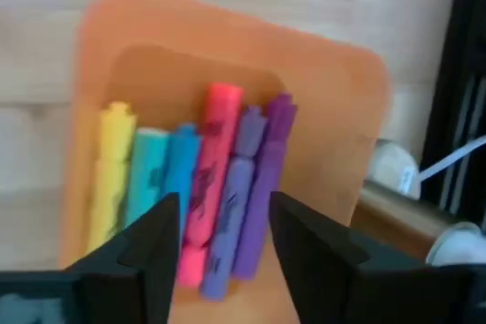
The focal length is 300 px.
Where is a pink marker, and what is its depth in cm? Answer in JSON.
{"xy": [225, 94], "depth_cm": 16.0}
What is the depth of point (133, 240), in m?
0.070
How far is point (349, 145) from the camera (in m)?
0.209
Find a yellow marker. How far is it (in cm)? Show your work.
Pixel: (117, 117)
Opposite edges: (95, 176), (126, 179)
Span in pixels = √((126 - 95)² + (179 - 176)²) = 31 px
Physical span ≈ 1.7 cm
Depth = focal length × physical span / span in pixels = 300 × 1.7 / 31 = 16.5 cm
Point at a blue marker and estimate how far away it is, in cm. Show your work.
Pixel: (182, 152)
Opposite edges: (164, 178), (191, 183)
Span in pixels = √((191 - 164)² + (183 - 178)²) = 27 px
Physical span ≈ 1.5 cm
Depth = focal length × physical span / span in pixels = 300 × 1.5 / 27 = 16.7 cm
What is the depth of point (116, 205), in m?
0.162
